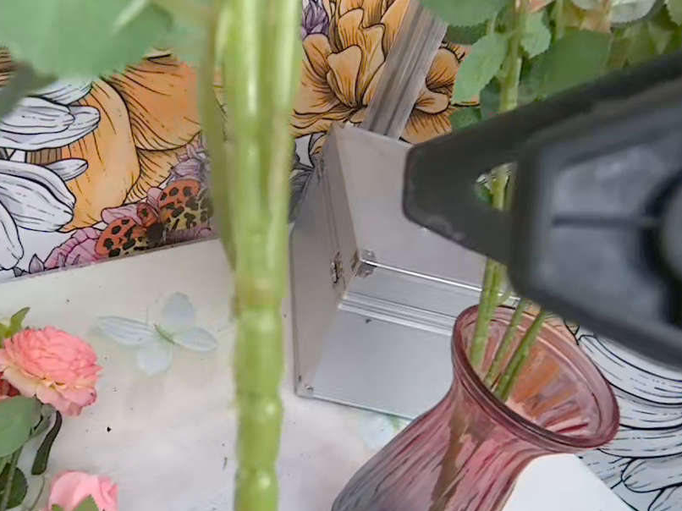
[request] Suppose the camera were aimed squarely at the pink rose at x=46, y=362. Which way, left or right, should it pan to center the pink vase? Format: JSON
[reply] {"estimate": "right"}
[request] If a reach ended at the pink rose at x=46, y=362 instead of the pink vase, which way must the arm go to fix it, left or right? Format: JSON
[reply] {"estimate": "right"}
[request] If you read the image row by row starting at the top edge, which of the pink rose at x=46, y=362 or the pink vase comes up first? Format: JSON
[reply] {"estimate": "the pink rose"}
